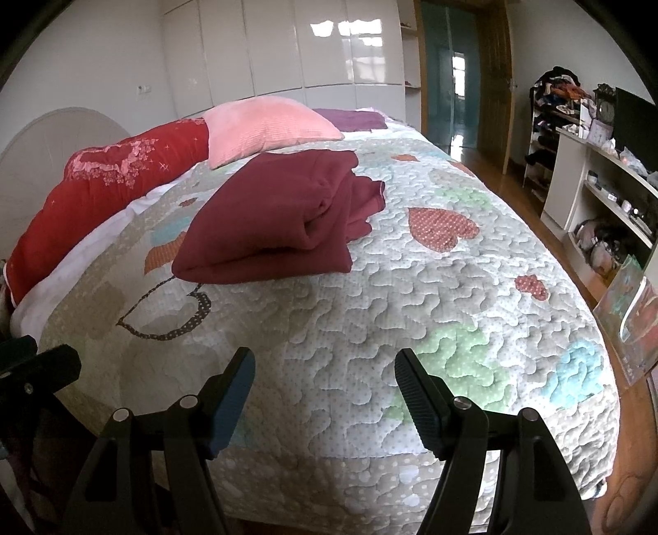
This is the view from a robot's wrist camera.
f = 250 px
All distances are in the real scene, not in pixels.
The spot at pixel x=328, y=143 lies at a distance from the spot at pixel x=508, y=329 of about 67.3 cm.
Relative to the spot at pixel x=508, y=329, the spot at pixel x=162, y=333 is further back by 3.5 cm.
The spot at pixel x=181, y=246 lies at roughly 23.6 cm from the camera.
